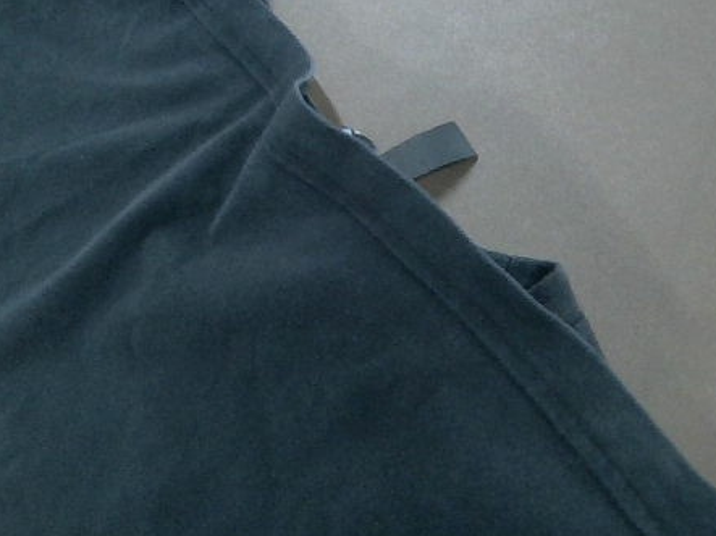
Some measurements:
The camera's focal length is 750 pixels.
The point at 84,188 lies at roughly 29.5 cm from the camera.
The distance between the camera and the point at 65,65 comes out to 31.7 cm.
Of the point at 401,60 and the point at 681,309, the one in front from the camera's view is the point at 681,309.
